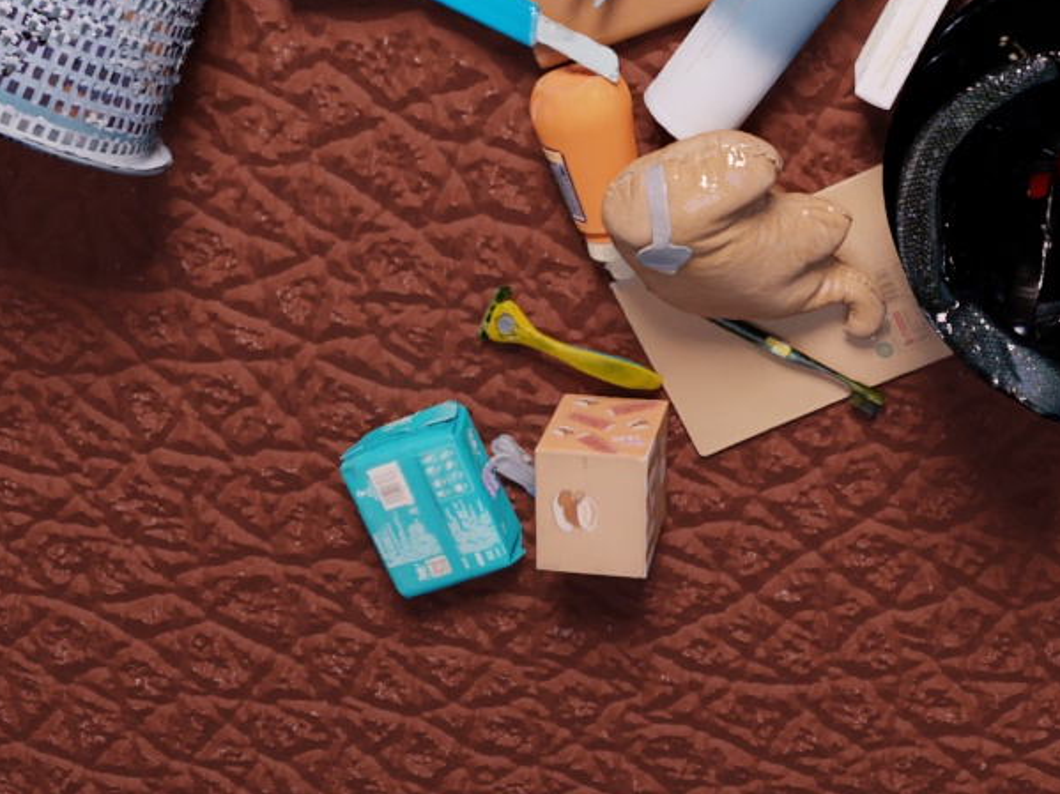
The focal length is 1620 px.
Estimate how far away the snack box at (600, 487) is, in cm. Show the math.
Edges: (598, 395), (598, 575)
Actual size across the line of sight ≈ 12.5 cm
Apparent size = 575 − 395 = 180 px
Depth = focal length × actual size / apparent size = 1620 × 12.5 / 180 = 112.5 cm
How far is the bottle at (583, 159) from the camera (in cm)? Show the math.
Edges: (590, 71), (611, 276)
Actual size across the line of sight ≈ 13.7 cm
Apparent size = √((611 − 590)² + (276 − 71)²) = 206 px
Depth = focal length × actual size / apparent size = 1620 × 13.7 / 206 = 107.7 cm
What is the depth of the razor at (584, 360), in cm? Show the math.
Edges: (487, 305), (658, 390)
Actual size across the line of sight ≈ 13.3 cm
Apparent size = √((658 − 487)² + (390 − 305)²) = 191 px
Depth = focal length × actual size / apparent size = 1620 × 13.3 / 191 = 112.8 cm
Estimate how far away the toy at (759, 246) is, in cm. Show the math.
Edges: (612, 241), (868, 277)
Actual size across the line of sight ≈ 16.9 cm
Apparent size = √((868 − 612)² + (277 − 241)²) = 259 px
Depth = focal length × actual size / apparent size = 1620 × 16.9 / 259 = 105.7 cm
